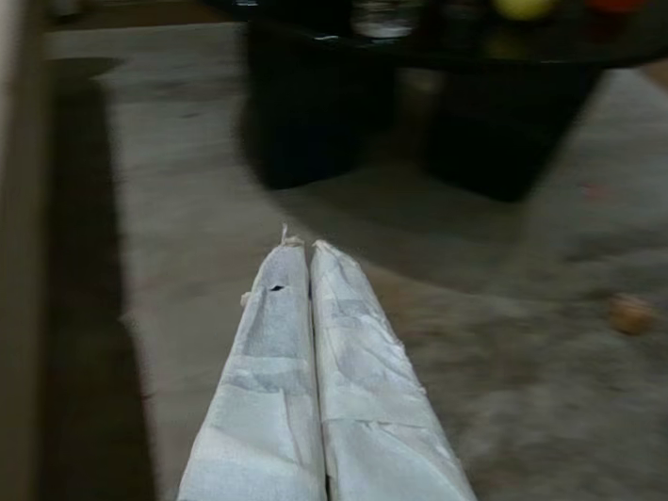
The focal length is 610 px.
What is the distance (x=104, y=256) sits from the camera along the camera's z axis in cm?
107.4

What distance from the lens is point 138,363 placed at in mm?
910

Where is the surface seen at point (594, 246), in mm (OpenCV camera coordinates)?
(492, -6, 1253)

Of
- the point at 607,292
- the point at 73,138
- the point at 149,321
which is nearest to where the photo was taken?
the point at 149,321

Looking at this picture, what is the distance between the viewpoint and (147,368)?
2.974ft

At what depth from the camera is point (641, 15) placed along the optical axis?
967 mm

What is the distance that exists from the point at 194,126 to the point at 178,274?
1.656ft

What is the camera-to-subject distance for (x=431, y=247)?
120.0 centimetres

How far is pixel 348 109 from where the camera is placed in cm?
121.5

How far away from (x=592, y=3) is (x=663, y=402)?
60.6 cm

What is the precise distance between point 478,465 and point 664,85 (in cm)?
144.7

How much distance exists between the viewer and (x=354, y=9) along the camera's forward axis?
2.903 feet

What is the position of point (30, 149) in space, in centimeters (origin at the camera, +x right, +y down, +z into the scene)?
(-40.9, -13.8, 78.4)

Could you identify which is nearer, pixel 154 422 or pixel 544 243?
pixel 154 422

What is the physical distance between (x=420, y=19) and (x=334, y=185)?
47.6cm

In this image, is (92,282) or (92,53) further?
(92,53)

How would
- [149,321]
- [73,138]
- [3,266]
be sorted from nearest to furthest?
[3,266]
[149,321]
[73,138]

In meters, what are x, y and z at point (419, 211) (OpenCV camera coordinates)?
(0.167, -0.078, 1.280)

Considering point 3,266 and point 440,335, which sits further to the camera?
point 440,335

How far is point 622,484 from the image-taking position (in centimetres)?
86.1

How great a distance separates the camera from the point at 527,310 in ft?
3.594

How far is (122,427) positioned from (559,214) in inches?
37.72

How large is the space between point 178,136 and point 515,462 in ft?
3.238
